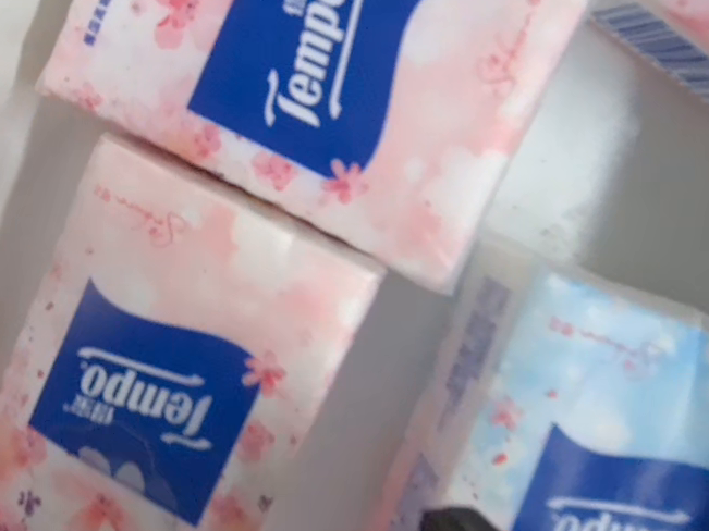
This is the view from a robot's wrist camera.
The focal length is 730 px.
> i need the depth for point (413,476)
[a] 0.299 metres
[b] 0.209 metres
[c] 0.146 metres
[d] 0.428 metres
[c] 0.146 metres
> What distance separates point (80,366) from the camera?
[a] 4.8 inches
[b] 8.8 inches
[a] 4.8 inches
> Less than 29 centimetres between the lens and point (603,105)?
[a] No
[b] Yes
[b] Yes
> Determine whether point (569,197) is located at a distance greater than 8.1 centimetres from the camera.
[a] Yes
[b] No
[a] Yes
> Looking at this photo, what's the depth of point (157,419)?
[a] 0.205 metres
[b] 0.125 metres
[b] 0.125 metres
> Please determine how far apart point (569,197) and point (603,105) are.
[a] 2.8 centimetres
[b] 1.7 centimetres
[b] 1.7 centimetres
